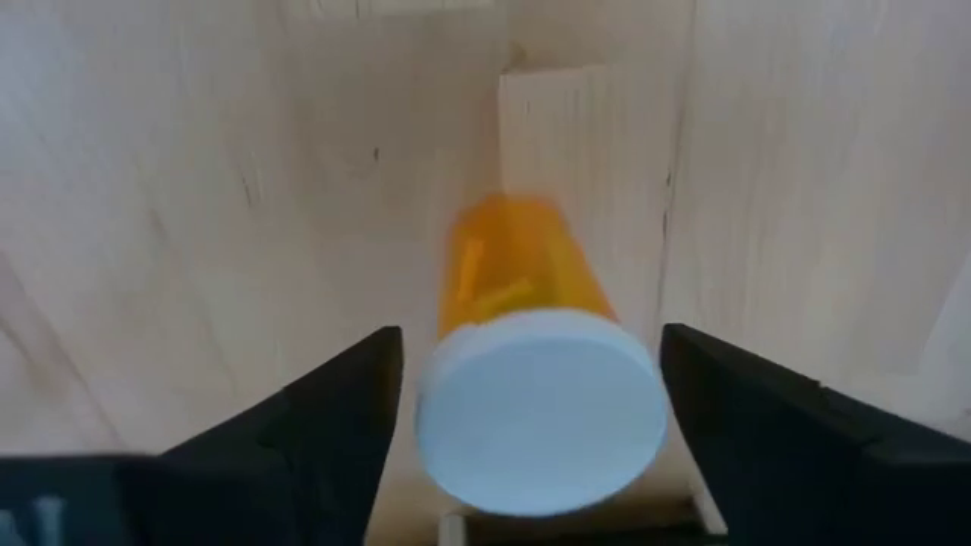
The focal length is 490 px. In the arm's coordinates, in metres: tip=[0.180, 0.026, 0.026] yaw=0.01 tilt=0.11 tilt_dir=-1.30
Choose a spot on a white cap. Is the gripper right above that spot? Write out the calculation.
White cap: at (540, 425)
Spot straight below the gripper: (531, 350)
Offset right in the image ≈ -0.003 m
Offset up in the image ≈ 0.010 m, after correcting for the viewing angle (in raw pixels, the point is below the landing spot)
Image right, in the arm's axes = (cos(yaw), sin(yaw)) = (cos(0.01), sin(0.01)) = (1.000, 0.010)
Image up, in the arm's axes = (-sin(yaw), cos(yaw)) = (-0.010, 1.000)
Move = offset right * image right + offset up * image up = -0.003 * (1.000, 0.010) + 0.010 * (-0.010, 1.000) = (-0.003, 0.010) m
Target = tip + move = (0.180, 0.026) + (-0.003, 0.010) = (0.177, 0.036) m
Distance to move = sqrt((-0.003)^2 + 0.010^2) = 0.010 m
Lined up (within 0.02 m)? 0.010 < 0.02, so yes
